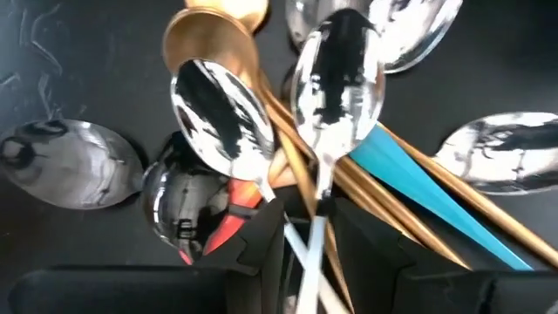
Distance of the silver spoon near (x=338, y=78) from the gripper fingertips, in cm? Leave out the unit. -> 4.9
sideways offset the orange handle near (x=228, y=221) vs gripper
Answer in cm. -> 3.1 left
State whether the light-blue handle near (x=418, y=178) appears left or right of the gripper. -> right
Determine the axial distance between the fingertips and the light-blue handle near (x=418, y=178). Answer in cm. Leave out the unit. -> 0.5
